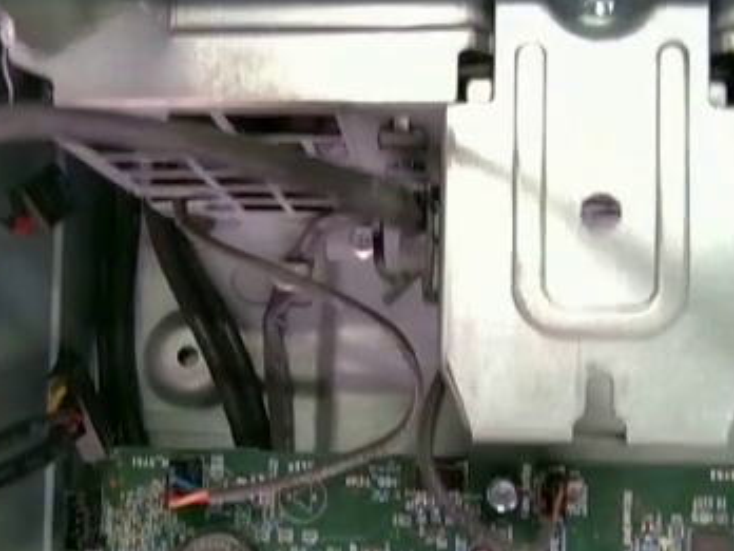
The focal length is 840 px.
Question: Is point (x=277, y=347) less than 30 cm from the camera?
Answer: yes

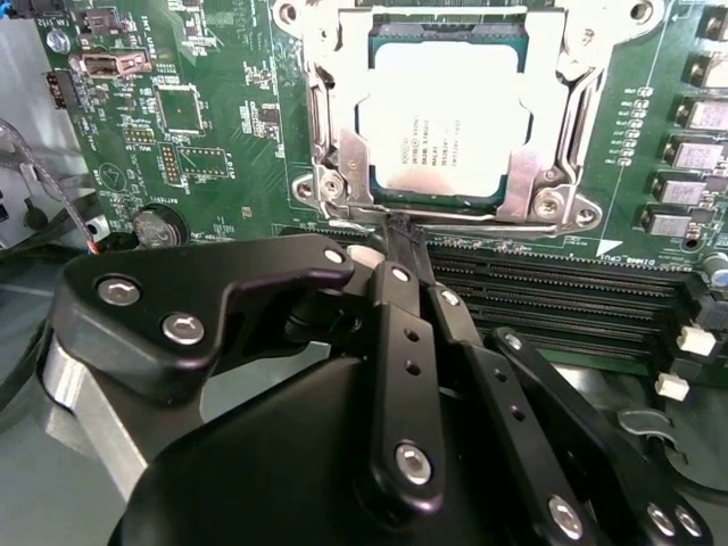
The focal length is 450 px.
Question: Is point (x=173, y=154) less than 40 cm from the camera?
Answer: yes

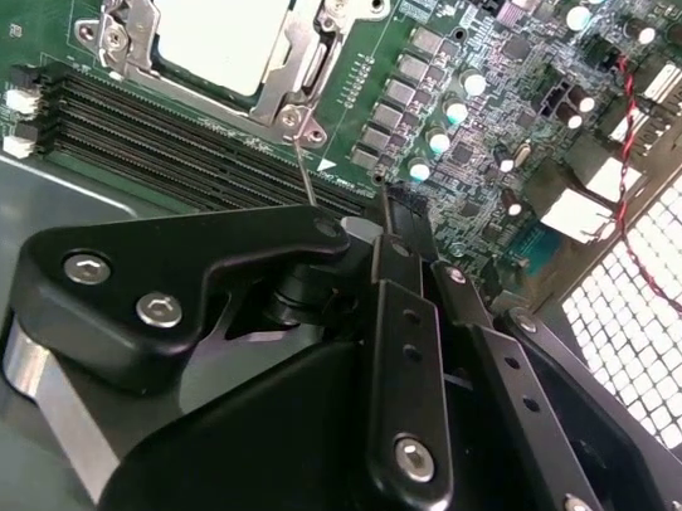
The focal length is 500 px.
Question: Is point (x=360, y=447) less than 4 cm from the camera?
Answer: no

